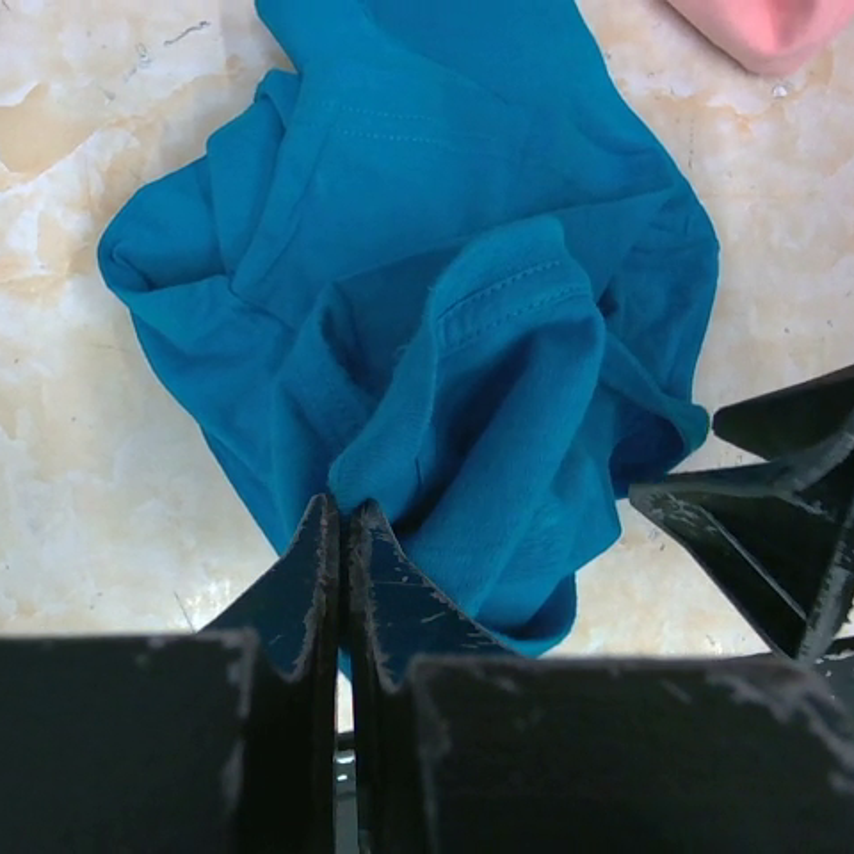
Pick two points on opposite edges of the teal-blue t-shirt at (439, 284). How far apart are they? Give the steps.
Actual span: about 21.4 cm
Endpoints: (216, 134), (688, 452)
Apparent span = sqrt((688 - 216)^2 + (452 - 134)^2) = 569 px
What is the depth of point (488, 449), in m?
0.162
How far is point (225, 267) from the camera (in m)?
0.249
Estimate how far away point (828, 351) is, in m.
0.333
